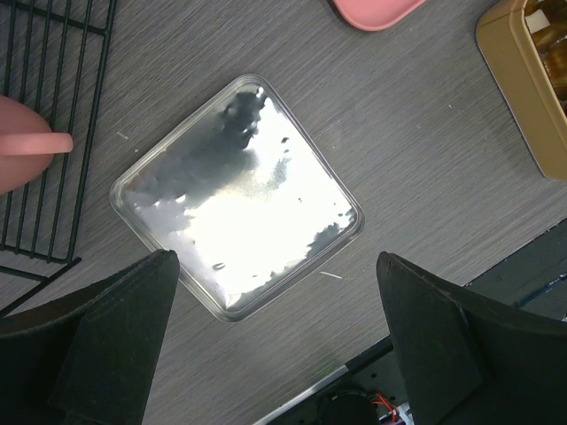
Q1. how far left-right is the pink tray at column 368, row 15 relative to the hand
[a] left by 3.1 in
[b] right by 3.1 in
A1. [b]

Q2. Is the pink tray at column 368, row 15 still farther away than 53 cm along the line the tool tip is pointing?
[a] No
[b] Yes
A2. [a]

